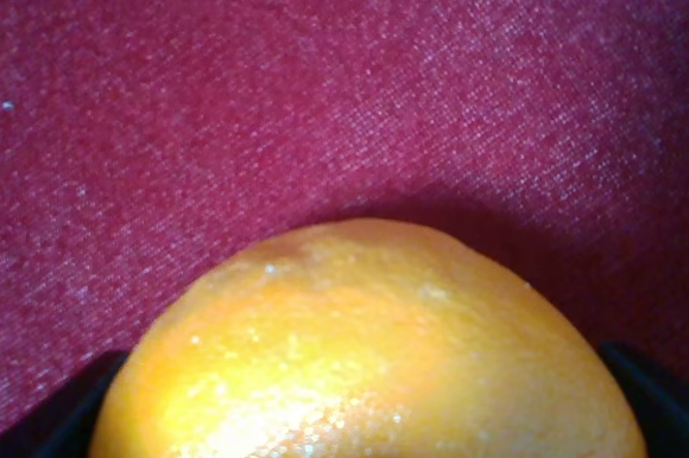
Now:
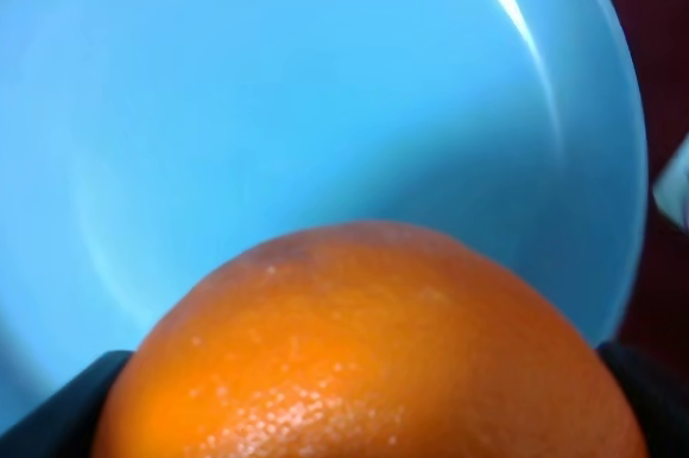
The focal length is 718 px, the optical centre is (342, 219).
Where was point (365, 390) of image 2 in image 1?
moved
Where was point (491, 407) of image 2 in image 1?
moved
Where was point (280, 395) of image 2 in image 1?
moved
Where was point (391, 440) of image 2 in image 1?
moved
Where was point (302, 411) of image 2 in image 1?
moved
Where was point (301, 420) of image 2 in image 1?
moved
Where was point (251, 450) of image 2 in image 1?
moved
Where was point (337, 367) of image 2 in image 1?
moved
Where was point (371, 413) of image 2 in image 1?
moved
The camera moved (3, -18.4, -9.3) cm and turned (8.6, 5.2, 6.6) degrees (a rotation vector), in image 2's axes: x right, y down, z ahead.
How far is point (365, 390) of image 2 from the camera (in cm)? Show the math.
Match in image 1: it moved, so can't triangulate
Depth ≈ 7.7 cm
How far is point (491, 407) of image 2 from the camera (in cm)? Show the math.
Match in image 1: it moved, so can't triangulate
Depth ≈ 7.8 cm
